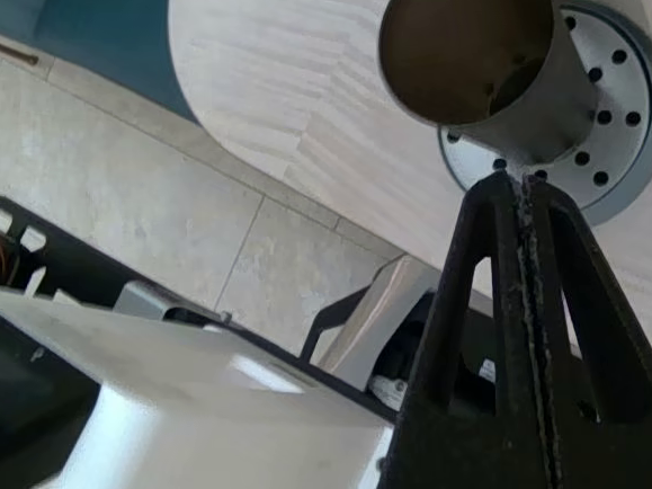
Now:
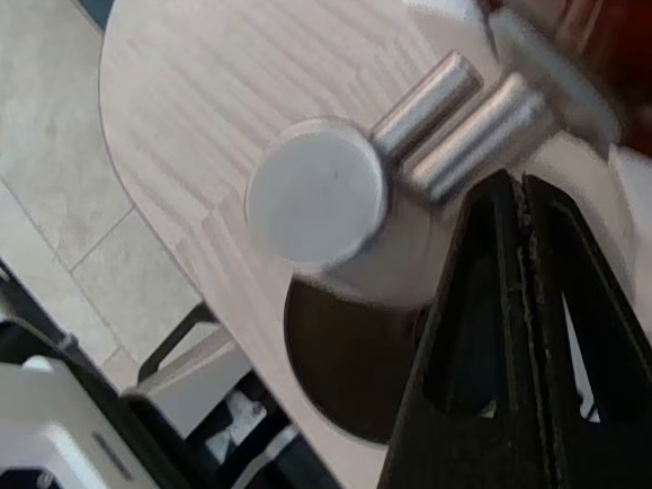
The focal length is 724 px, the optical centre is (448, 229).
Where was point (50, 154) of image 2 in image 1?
[146, 255]
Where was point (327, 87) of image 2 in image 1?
[355, 2]
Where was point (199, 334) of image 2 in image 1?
[326, 340]
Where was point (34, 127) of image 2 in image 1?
[125, 237]
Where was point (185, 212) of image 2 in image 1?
[281, 146]
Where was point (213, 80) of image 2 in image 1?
[266, 39]
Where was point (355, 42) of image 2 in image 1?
out of view
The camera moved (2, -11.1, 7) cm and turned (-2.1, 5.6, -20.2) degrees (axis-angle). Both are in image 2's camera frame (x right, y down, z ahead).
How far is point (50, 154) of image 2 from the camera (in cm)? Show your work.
Same point in image 1: (146, 255)
Lens distortion: small
Corrected for the turn = (146, 255) rotated by (2.1, -5.6, 20.2) degrees = (75, 106)
Shift in y = 106 - 154 = -48 px
Pixels from centre = 106 - 229 = -123 px
Depth = (focal length · move down - pixels from centre · move ahead) / shift = (724 · (-11.1) - (-123) · 7) / (-48) = (-8036.4 - (-861)) / (-48) = -7175.4 / (-48) = 149.5 cm
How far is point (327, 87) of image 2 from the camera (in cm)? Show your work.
Same point in image 1: (355, 2)
Lens distortion: small
Corrected for the turn = (355, 2) rotated by (2.1, -5.6, 20.2) degrees = (373, -61)
Shift in y = -61 - 87 = -148 px
Pixels from centre = -61 - 229 = -290 px
Depth = (focal length · move down - pixels from centre · move ahead) / shift = (724 · (-11.1) - (-290) · 7) / (-148) = (-8036.4 - (-2030)) / (-148) = -6006.4 / (-148) = 40.6 cm
